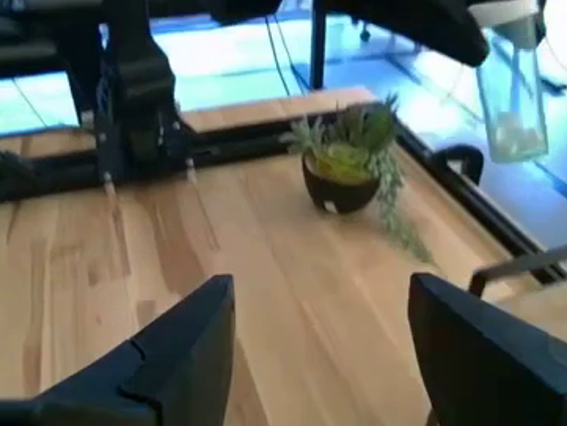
Operator: Give me the range from the camera to the spot at (266,378).
A: 44.8 cm B: 19.1 cm C: 29.2 cm D: 68.7 cm
Robot: A
Operator: Estimate the camera's range to the desk at (164,260).
A: 90.7 cm B: 145.6 cm C: 233.7 cm D: 56.5 cm
Robot: D
Operator: Give me the range from the camera to the spot at (145,321).
A: 23.2 cm B: 106.0 cm C: 49.6 cm D: 226.6 cm
Robot: C
Operator: Need depth of the spot at (5,80) from the camera.
A: 65.2 cm B: 131.5 cm C: 186.7 cm D: 92.6 cm
Robot: D
Operator: Compare the spot at (272,409) with the spot at (96,241): which one is closer to the camera?
A: the spot at (272,409) B: the spot at (96,241)
Robot: A
Operator: What's the as-the-crow-flies distance from the spot at (266,378) to the desk at (164,260)?
A: 18.9 cm B: 36.9 cm
Robot: A
Operator: Is the spot at (338,249) nearer to the point the photo was taken from than the spot at (471,104)?
A: No B: Yes
Robot: B
Operator: Q: distance between the spot at (338,249) and the spot at (5,80)?
A: 35.3 cm B: 72.7 cm
Robot: B
